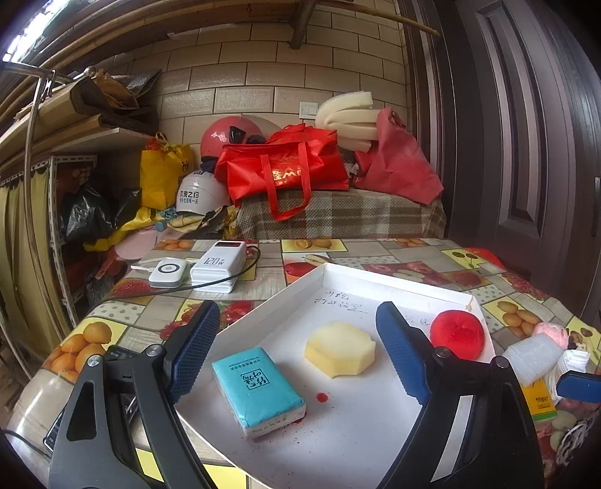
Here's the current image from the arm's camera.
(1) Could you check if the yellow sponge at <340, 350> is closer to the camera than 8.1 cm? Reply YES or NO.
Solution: NO
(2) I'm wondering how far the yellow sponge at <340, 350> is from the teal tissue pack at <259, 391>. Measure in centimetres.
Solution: 8.7 cm
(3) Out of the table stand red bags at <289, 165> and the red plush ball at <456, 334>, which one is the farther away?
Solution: the table stand red bags
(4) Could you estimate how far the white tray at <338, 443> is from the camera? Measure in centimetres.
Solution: 12.3 cm
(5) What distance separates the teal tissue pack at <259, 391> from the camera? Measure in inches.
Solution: 5.7 in
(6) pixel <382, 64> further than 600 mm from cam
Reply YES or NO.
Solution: YES
